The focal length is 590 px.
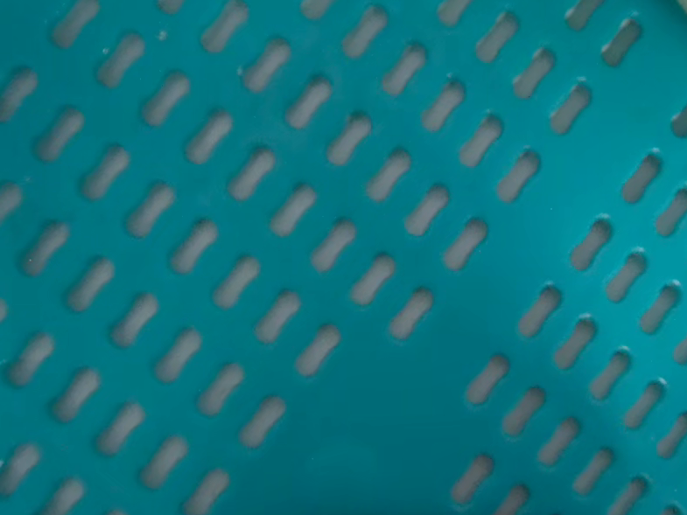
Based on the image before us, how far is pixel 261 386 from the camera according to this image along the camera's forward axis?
0.107 m

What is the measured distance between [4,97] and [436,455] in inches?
3.59

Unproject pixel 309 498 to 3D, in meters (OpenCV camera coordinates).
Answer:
(-0.005, 0.040, 0.107)

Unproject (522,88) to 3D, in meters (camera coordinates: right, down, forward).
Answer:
(0.033, -0.029, 0.104)

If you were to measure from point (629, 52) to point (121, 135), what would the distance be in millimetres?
90

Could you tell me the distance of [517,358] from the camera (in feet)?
0.344

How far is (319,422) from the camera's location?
0.350 ft

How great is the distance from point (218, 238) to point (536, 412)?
0.210 ft

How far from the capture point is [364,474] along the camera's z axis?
0.350 ft

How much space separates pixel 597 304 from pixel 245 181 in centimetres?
6.7

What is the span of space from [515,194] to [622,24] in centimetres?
3.5

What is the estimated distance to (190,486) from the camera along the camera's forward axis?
0.355 feet

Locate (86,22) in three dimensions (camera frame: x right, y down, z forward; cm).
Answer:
(-4.1, -3.6, 10.6)

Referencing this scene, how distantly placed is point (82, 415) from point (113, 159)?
1.60 inches

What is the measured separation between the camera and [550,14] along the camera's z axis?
0.102 m

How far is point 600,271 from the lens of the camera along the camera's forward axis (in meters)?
0.103

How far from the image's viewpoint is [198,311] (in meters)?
0.107

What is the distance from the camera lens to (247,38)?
104 millimetres
